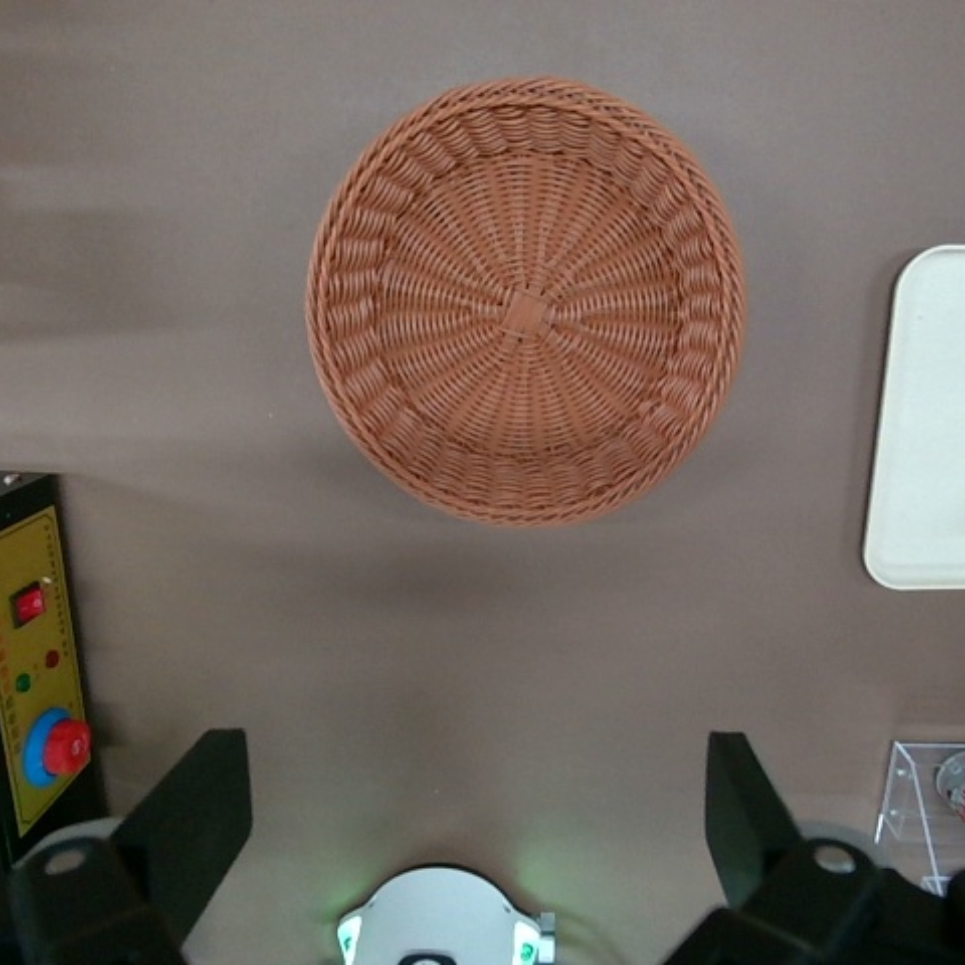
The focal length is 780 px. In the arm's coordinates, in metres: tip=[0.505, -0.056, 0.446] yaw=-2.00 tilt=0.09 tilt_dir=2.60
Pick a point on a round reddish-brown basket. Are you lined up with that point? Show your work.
Round reddish-brown basket: pixel (525, 306)
Going straight down, the gripper lands at: (527, 415)
Gap right in the picture: about 0.000 m
Gap up in the picture: about 0.079 m
Picture right, in the arm's axes = (cos(yaw), sin(yaw)) = (cos(-2.00), sin(-2.00)) = (-0.416, -0.909)
Picture up, in the arm's axes = (-sin(yaw), cos(yaw)) = (0.909, -0.416)
Move = gap right * picture right + gap up * picture up = 0.000 * (-0.416, -0.909) + 0.079 * (0.909, -0.416) = (0.072, -0.033) m
Target = tip + move = (0.505, -0.056) + (0.072, -0.033) = (0.577, -0.089) m
Length of the move = sqrt(0.072^2 + (-0.033)^2) = 0.079 m
Lined up (within 0.02 m)? 0.079 >= 0.02, so no
